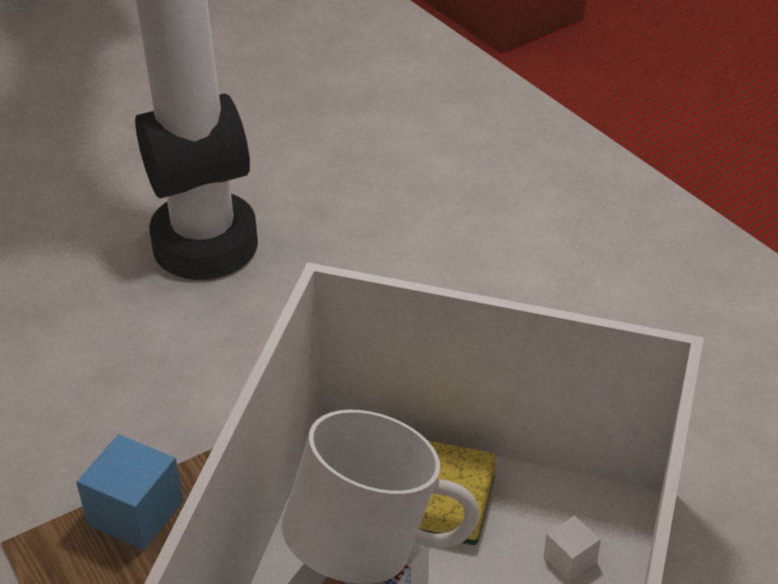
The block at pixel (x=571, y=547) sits 100.1cm from the camera.
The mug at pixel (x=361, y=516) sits 86.9cm from the camera.
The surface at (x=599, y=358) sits 99.9cm from the camera.
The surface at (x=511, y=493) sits 107.6cm from the camera.
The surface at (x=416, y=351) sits 104.9cm from the camera.
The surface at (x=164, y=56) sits 113.2cm from the camera.
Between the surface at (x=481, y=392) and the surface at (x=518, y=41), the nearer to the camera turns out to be the surface at (x=481, y=392).
